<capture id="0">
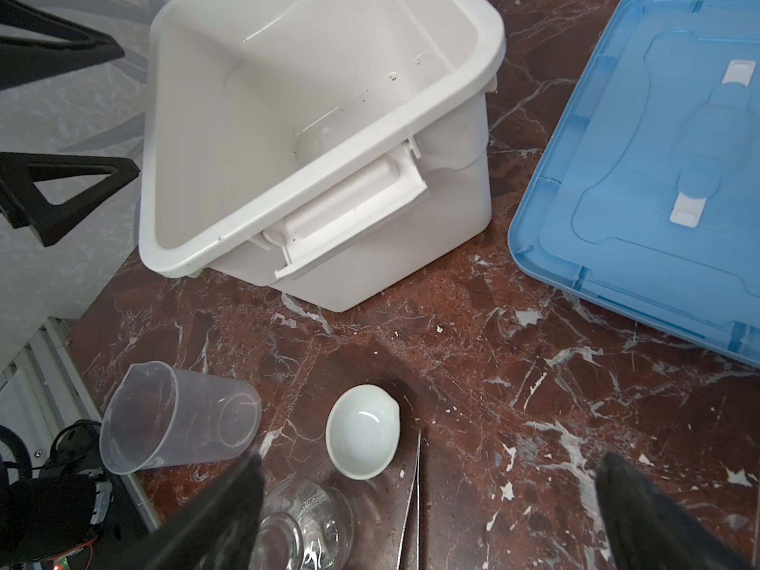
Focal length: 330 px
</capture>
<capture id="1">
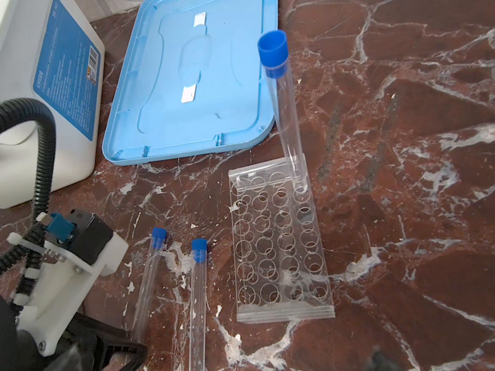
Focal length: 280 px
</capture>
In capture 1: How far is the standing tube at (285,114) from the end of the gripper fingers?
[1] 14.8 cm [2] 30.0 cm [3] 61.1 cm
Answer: [1] 14.8 cm
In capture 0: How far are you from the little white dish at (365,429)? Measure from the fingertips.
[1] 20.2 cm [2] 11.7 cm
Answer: [1] 20.2 cm
